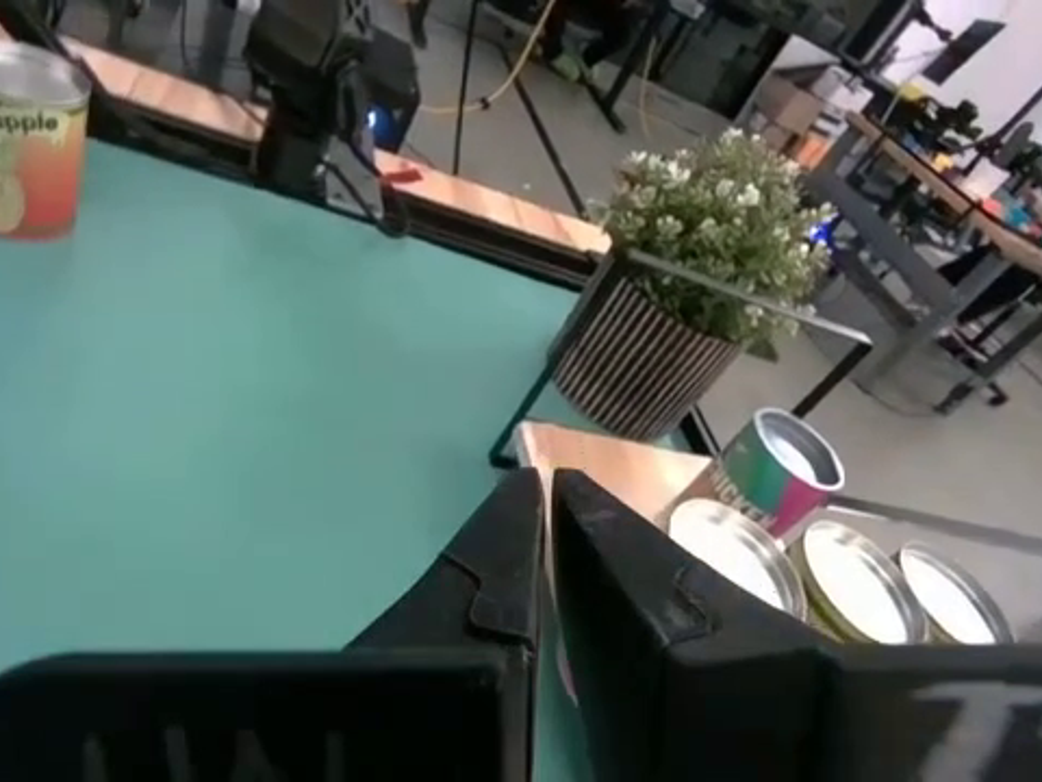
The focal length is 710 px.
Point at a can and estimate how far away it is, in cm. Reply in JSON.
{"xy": [20, 142], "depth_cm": 39.4}
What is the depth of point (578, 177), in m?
3.09
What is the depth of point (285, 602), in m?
0.34
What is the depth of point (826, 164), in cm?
363.6
